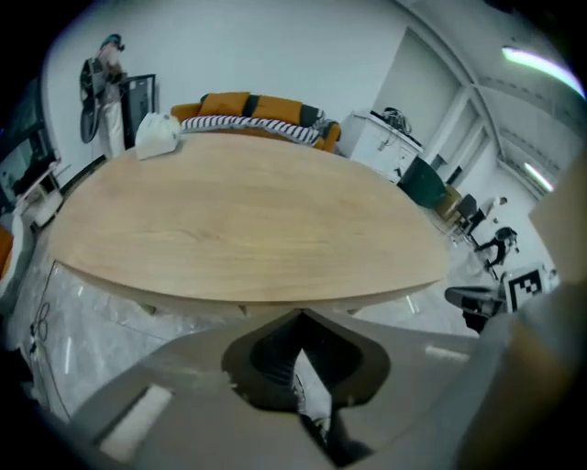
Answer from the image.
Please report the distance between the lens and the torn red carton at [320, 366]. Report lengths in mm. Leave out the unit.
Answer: Not in view
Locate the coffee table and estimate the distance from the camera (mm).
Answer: [239, 219], 155 mm
